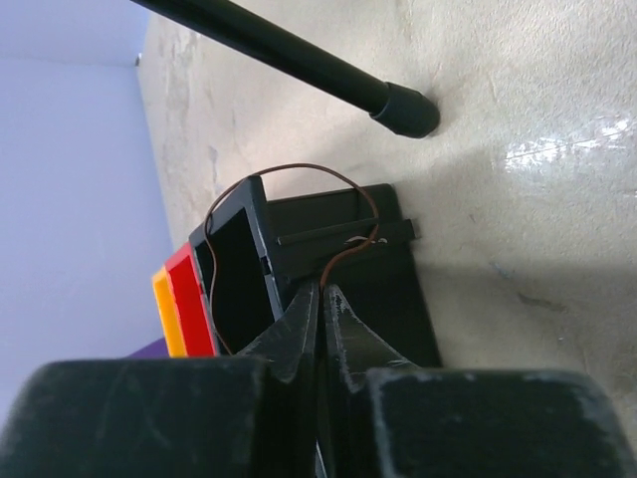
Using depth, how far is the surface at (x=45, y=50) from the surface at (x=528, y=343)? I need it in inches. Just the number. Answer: 33.4
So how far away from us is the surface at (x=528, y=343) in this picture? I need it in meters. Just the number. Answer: 0.148
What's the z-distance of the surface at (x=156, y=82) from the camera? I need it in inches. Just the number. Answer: 23.6
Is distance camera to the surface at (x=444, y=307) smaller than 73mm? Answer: no
